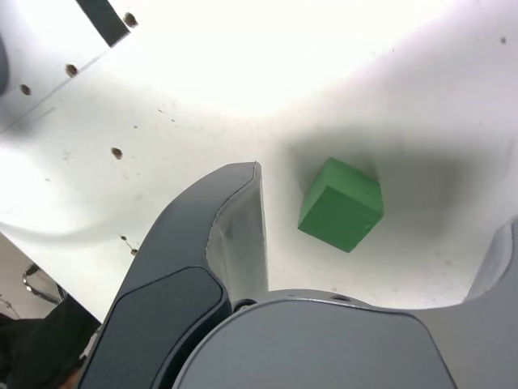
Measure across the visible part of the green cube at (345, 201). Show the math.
True size ≈ 5.3 cm
Edge pixels: (325, 241), (360, 172)
Size in pixels = √((360 - 325)² + (241 - 172)²) = 77 px
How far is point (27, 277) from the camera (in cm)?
164.2
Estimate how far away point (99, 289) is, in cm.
38.9
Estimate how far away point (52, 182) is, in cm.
29.7
